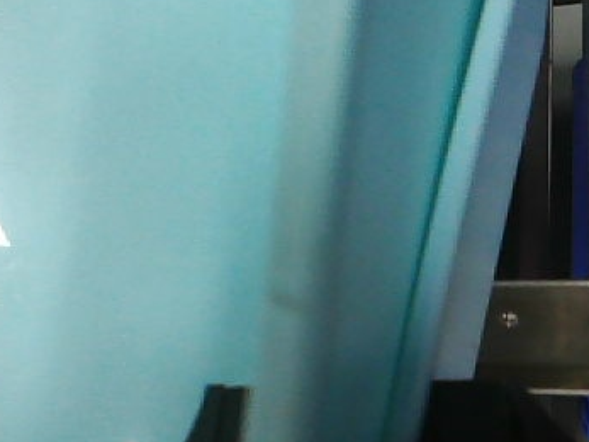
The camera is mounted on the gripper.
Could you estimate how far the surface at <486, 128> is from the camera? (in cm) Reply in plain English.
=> The distance from the camera to the surface at <486, 128> is 10.8 cm.
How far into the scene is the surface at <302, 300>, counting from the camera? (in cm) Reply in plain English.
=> From the viewpoint of this photo, the surface at <302, 300> is 8.0 cm away.
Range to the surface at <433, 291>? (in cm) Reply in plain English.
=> Seen from the camera, the surface at <433, 291> lies at a depth of 10.0 cm.
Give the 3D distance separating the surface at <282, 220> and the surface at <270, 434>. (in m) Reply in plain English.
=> The direct distance between the surface at <282, 220> and the surface at <270, 434> works out to 0.022 m.
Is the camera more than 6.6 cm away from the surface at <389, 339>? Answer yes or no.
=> yes
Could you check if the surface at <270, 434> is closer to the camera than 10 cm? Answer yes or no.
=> yes
